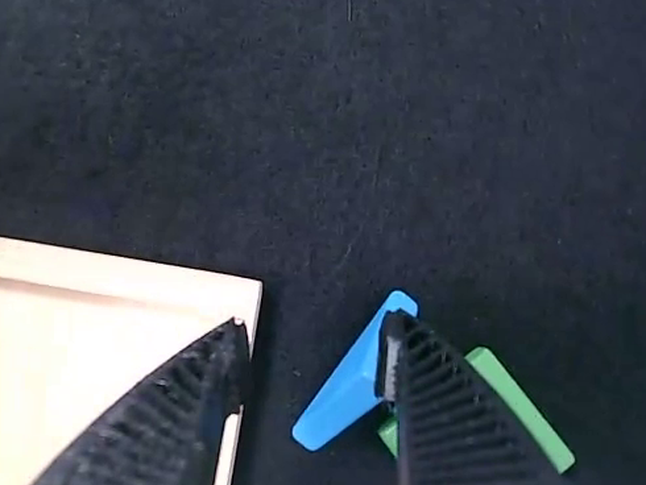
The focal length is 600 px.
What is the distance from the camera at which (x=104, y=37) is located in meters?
0.172

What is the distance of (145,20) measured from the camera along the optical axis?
0.568 feet

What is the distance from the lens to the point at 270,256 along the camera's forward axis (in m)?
0.164

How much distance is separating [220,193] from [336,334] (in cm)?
5.0

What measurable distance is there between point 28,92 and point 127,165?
3.6 cm

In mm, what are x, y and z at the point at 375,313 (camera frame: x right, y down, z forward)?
(14, 19, 162)

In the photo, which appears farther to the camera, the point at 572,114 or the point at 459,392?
the point at 572,114

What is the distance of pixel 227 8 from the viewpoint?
17.4cm

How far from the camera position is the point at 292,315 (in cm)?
16.2

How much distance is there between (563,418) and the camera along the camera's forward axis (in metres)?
0.160

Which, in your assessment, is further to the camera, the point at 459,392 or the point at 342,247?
the point at 342,247

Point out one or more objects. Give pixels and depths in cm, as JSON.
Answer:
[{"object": "blue triangle", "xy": [338, 401], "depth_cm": 14.8}]

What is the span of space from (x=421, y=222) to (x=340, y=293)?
3.0 centimetres

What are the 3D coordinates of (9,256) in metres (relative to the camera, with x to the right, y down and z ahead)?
(-0.086, 0.004, 0.162)

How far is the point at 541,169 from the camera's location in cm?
16.8

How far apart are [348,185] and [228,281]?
0.042 m

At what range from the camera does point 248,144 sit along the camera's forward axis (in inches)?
6.61
